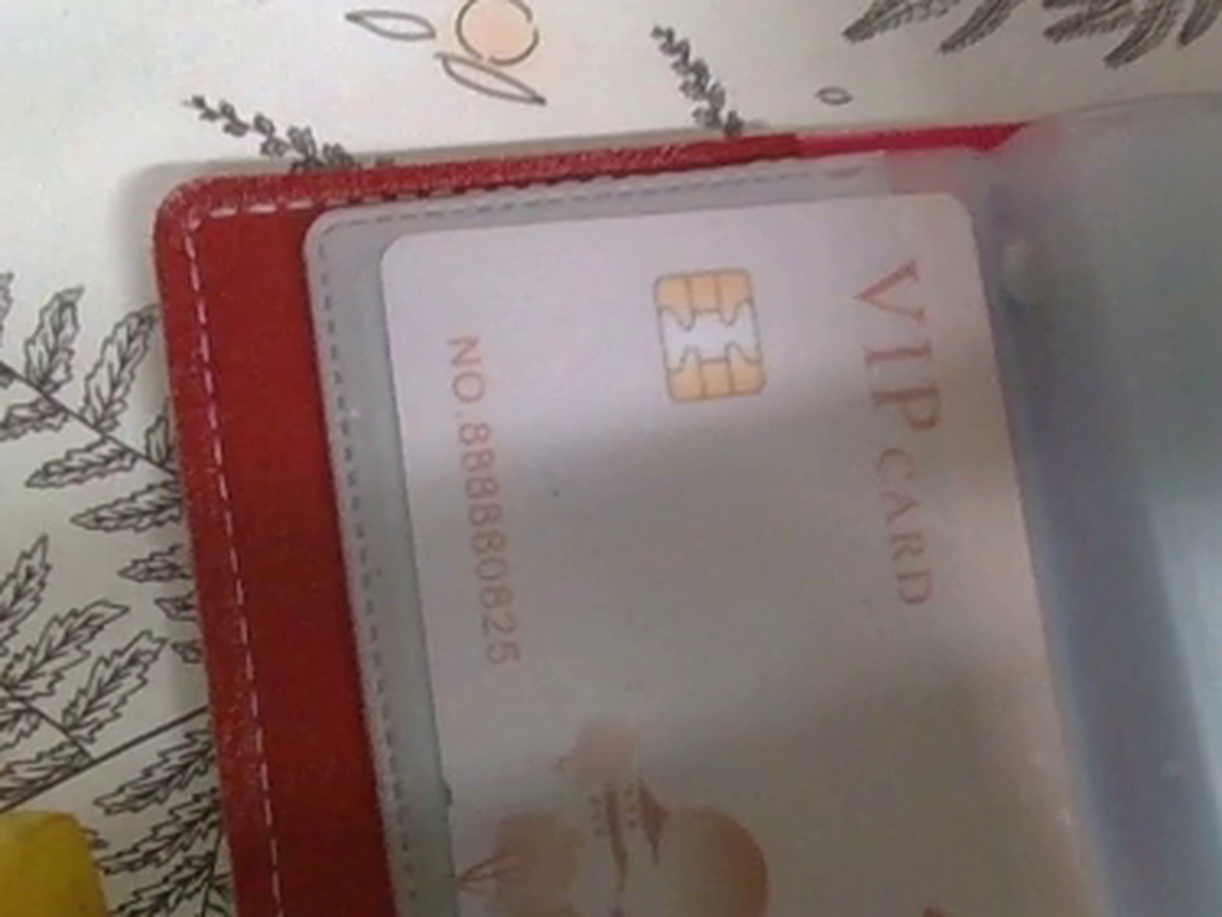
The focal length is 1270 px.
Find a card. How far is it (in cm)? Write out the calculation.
Position in the image: (778, 915)
Opposite edges: (436, 730), (1047, 667)
Apparent span = sqrt((1047 - 436)^2 + (730 - 667)^2) = 614 px
Physical span: about 5.5 cm
Depth = focal length * physical span / apparent span = 1270 * 5.5 / 614 = 11.4 cm
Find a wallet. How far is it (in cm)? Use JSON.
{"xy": [723, 769], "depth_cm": 10.8}
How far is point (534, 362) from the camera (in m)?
0.11
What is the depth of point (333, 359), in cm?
10.6
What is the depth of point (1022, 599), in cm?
11.7
